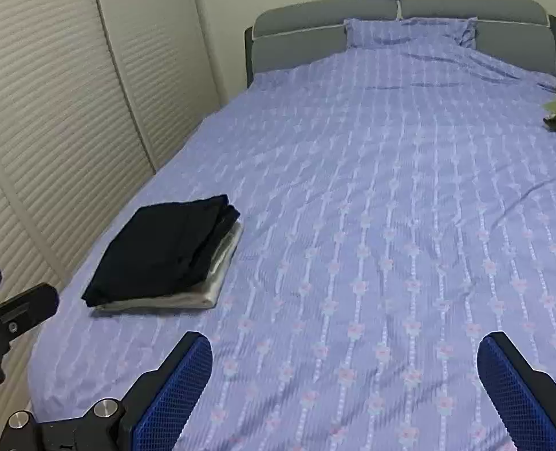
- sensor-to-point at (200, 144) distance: 1.29 metres
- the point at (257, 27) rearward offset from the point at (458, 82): 0.70 metres
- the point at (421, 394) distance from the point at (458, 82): 1.32 metres
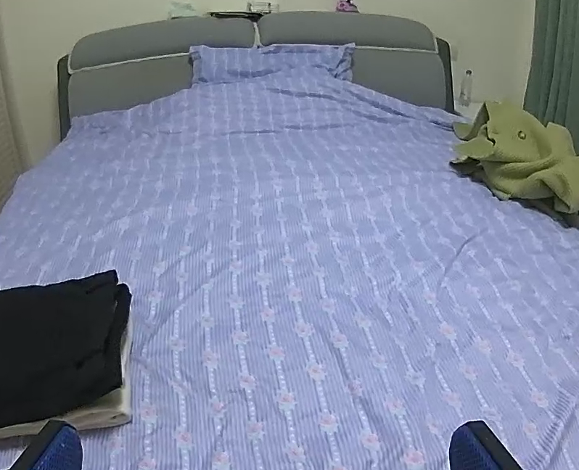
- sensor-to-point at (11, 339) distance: 0.55 metres
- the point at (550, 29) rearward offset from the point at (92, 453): 1.39 metres
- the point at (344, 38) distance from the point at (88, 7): 1.29 metres
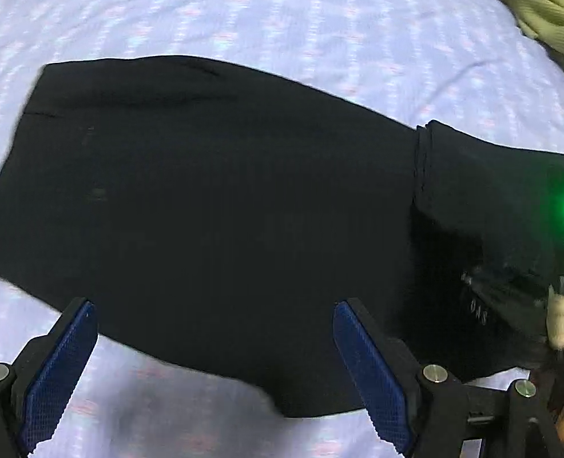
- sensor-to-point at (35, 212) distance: 0.24 metres
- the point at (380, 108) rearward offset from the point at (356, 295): 0.08 metres
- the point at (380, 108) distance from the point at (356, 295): 0.20 metres
